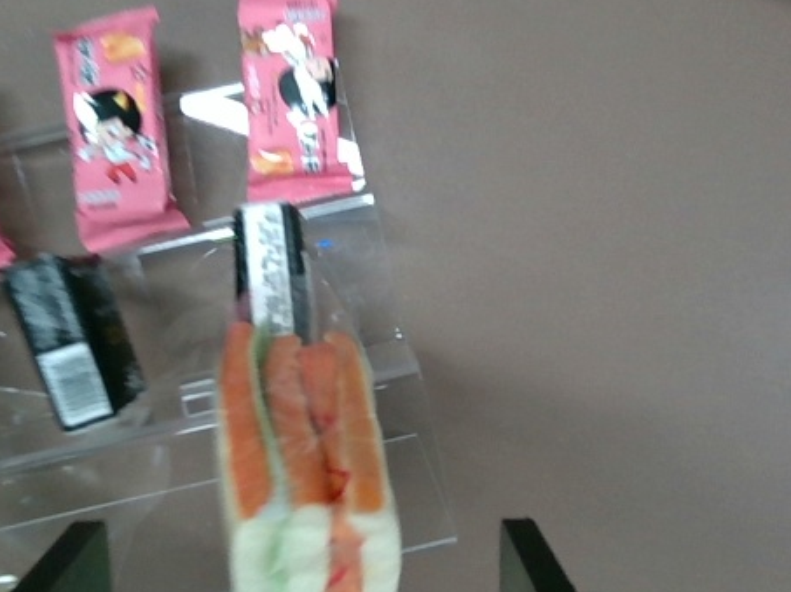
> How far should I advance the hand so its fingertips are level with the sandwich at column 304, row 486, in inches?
1.1 inches
